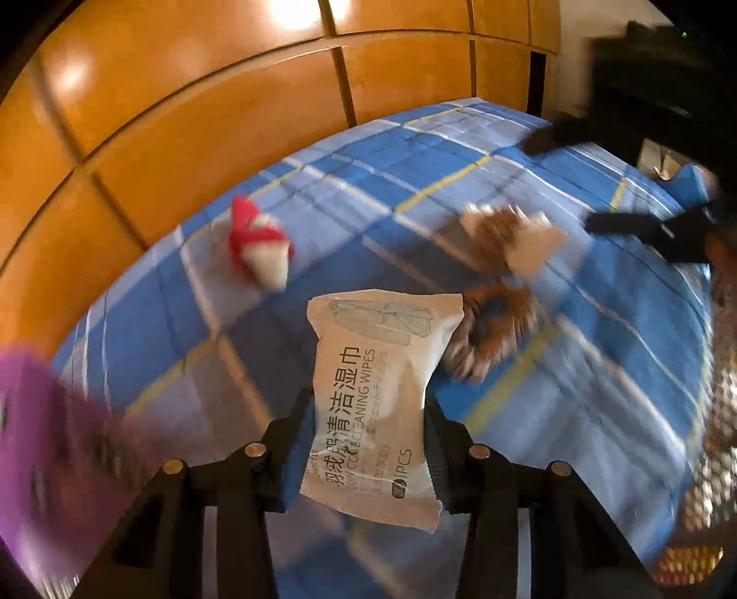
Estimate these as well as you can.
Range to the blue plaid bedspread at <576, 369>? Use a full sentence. The blue plaid bedspread at <576, 369> appears at a camera distance of 12.5 centimetres.
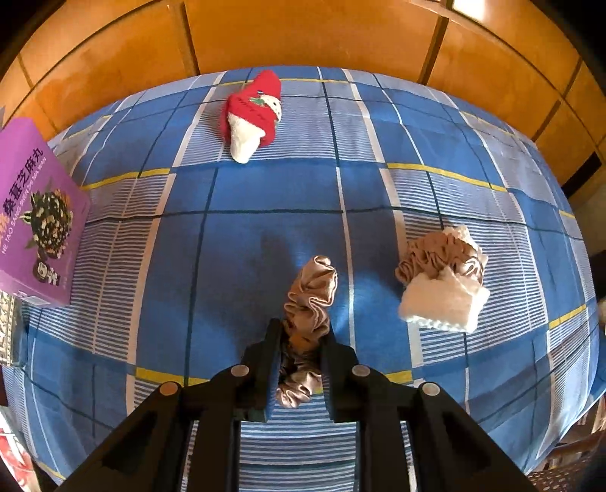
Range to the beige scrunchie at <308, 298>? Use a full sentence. The beige scrunchie at <308, 298> appears at a camera distance of 10.3 centimetres.
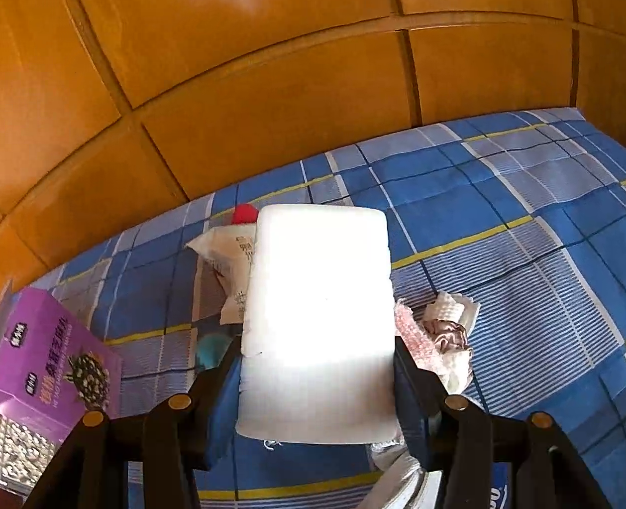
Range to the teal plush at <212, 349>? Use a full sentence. The teal plush at <212, 349> appears at a camera distance of 16.4 centimetres.
